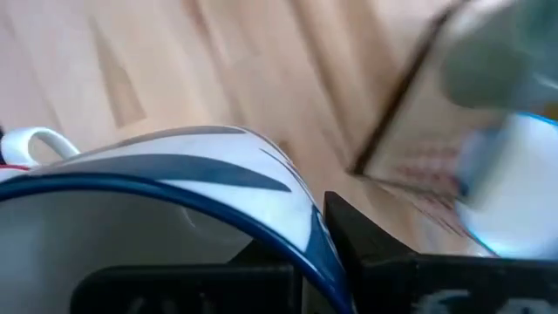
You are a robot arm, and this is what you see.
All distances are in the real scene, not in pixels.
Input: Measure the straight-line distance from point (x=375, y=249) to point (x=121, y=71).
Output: Close to 0.305 m.
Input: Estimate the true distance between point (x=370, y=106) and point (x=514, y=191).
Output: Around 0.165 m.
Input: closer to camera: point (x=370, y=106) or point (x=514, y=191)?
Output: Point (x=514, y=191) is the nearer one.
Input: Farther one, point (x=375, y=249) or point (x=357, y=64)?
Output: Point (x=357, y=64) is farther.
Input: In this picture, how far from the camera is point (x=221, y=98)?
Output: Depth: 0.290 m.
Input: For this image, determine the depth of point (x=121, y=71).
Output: Its depth is about 0.282 m.
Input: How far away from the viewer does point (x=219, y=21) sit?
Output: The depth is 0.288 m.
